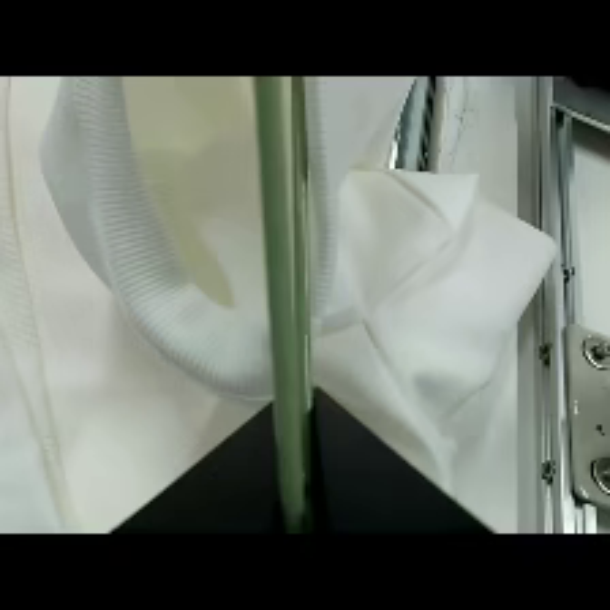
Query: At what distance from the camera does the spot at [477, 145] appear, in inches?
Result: The spot at [477, 145] sits about 16.9 in away.
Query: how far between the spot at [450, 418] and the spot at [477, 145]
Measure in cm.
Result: About 20.4 cm.
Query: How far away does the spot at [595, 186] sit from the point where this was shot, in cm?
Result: Somewhere near 44.2 cm.
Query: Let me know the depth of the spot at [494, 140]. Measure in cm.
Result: Approximately 43.7 cm.
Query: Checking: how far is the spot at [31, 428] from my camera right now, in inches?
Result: Its depth is about 5.5 in.
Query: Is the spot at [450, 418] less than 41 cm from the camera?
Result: Yes
